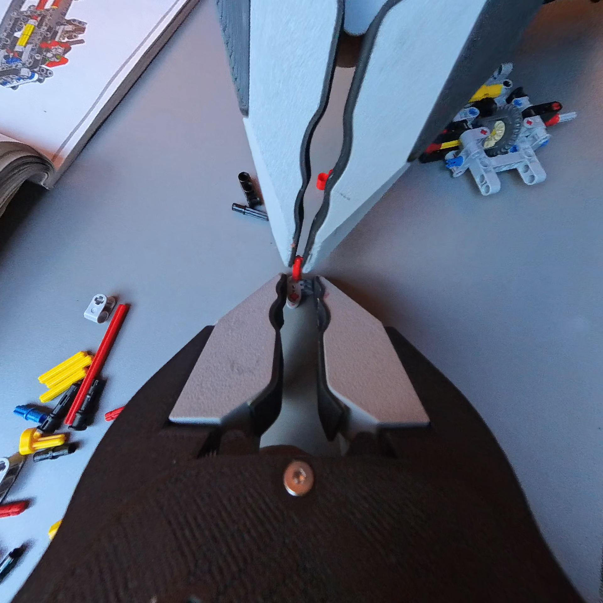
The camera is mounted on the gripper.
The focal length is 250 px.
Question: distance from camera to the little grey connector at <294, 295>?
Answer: Somewhere near 5.5 inches.

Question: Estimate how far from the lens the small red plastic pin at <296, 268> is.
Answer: Looks like 5.1 inches.

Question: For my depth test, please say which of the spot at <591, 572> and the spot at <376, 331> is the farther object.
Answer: The spot at <591, 572> is further away.

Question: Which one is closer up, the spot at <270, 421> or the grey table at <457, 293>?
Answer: The spot at <270, 421> is in front.

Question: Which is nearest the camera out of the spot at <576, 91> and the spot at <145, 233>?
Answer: Closer: the spot at <145, 233>

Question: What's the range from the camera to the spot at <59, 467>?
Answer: That's 4.9 inches.

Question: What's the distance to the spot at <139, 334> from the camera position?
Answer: About 5.6 inches.

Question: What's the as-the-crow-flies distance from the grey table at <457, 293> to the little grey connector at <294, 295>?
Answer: Around 4.1 inches.

